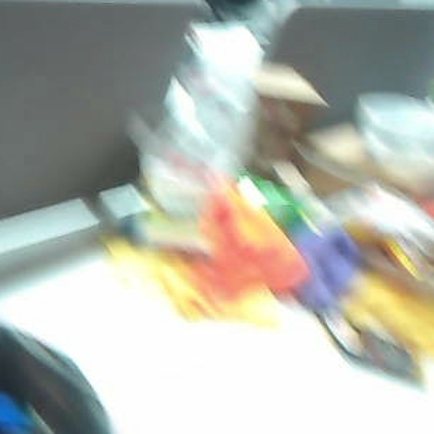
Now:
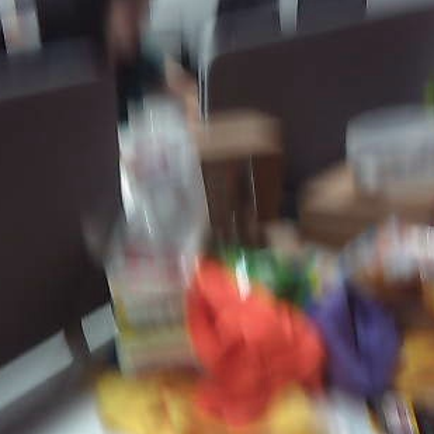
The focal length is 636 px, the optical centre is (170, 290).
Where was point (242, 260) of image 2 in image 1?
[254, 180]
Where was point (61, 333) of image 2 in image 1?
[82, 199]
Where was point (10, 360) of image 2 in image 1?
[42, 210]
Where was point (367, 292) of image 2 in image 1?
[346, 234]
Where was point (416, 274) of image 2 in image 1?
[390, 230]
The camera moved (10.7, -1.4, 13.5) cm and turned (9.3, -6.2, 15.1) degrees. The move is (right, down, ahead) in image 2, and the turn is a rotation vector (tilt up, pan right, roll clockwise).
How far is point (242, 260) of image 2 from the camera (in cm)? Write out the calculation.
In image 1: (254, 180)
Lens distortion: small
Without the rotation = (254, 180) rotated by (-9.3, 6.2, -15.1) degrees = (304, 255)
Shift in x = 304 - 242 = 62 px
Pixels from centre = 304 - 170 = 134 px
Depth = (focal length × move right - pixels from centre × move ahead) / shift = (636 × 10.7 - 134 × 13.5) / 62 = (6805.2 - 1809) / 62 = 4996.2 / 62 = 80.6 cm
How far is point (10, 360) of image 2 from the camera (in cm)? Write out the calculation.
In image 1: (42, 210)
Lens distortion: small
Without the rotation = (42, 210) rotated by (-9.3, 6.2, -15.1) degrees = (109, 339)
Shift in x = 109 - 10 = 99 px
Pixels from centre = 109 - 170 = -61 px
Depth = (focal length × move right - pixels from centre × move ahead) / shift = (636 × 10.7 - (-61) × 13.5) / 99 = (6805.2 - (-823.5)) / 99 = 7628.7 / 99 = 77.1 cm
